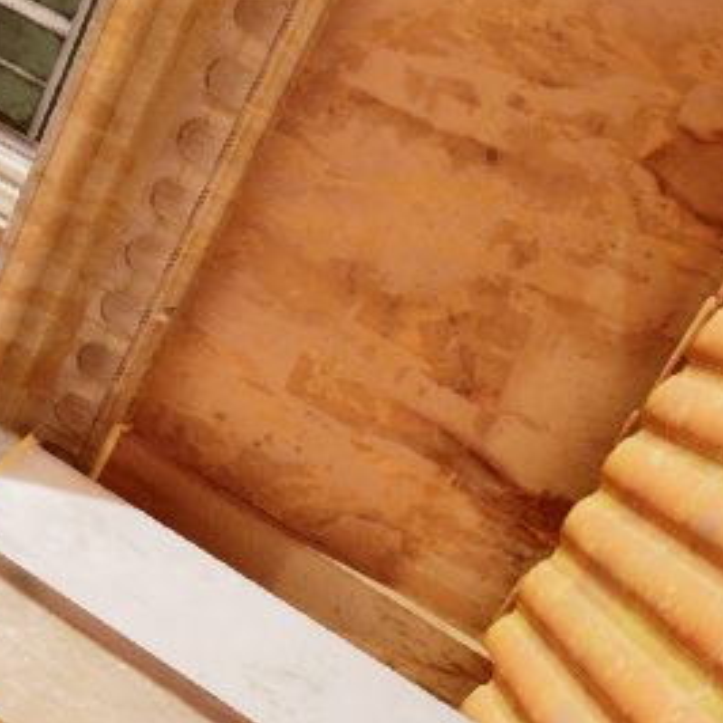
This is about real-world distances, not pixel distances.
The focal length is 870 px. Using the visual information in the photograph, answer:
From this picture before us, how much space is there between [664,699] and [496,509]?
1.13m

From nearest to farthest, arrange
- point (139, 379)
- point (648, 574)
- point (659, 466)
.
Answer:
1. point (648, 574)
2. point (659, 466)
3. point (139, 379)

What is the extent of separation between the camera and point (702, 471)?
304 centimetres

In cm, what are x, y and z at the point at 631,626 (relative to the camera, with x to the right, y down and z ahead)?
(87, 89, 290)

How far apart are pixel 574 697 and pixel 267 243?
2119 millimetres

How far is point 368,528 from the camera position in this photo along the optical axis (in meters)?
3.63

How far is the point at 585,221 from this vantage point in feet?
11.7

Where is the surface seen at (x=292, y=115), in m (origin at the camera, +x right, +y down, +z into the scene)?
(-0.31, -0.93, 3.75)

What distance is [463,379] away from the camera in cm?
360

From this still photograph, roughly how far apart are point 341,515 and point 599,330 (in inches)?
47.4

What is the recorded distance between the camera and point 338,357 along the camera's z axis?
3.68m

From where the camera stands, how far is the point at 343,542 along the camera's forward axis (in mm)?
3642

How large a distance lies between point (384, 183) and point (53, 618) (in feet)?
6.97

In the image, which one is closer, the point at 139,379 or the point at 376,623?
the point at 376,623

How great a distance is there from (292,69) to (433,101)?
55cm

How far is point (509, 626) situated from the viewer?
3.45 meters

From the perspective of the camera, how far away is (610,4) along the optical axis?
3589 mm

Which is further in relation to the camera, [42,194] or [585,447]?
[585,447]

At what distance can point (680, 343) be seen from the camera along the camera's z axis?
3488 mm

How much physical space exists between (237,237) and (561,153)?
1258 mm

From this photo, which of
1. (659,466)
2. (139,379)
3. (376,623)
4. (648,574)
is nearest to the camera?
(648,574)

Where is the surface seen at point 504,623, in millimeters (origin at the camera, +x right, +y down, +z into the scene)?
(565, 1069, 3487)

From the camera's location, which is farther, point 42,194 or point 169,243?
point 169,243
